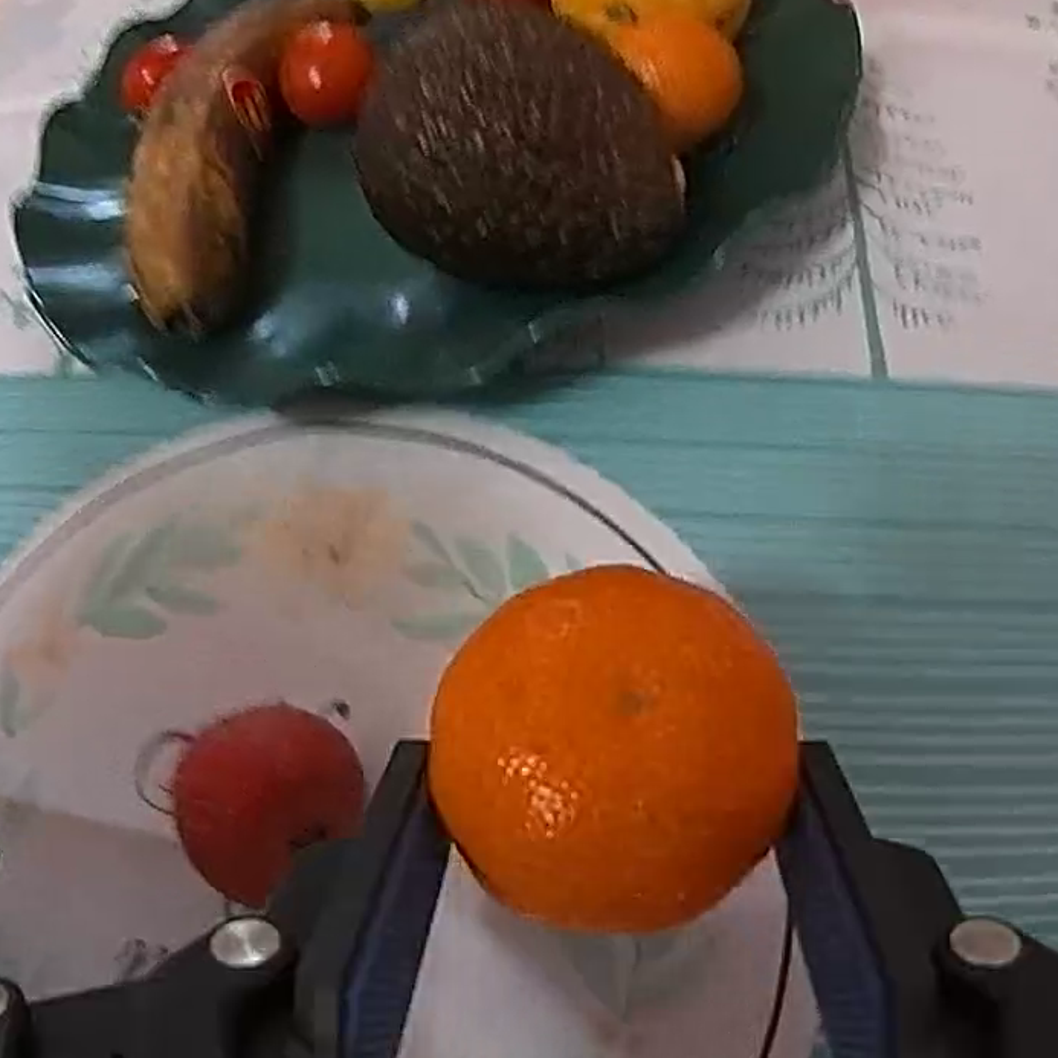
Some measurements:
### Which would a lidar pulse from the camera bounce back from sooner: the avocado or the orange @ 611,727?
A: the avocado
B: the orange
B

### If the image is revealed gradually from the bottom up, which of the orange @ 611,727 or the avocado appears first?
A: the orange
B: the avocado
A

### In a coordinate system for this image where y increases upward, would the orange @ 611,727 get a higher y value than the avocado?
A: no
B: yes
A

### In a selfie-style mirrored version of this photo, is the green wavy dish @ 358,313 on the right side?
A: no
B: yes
B

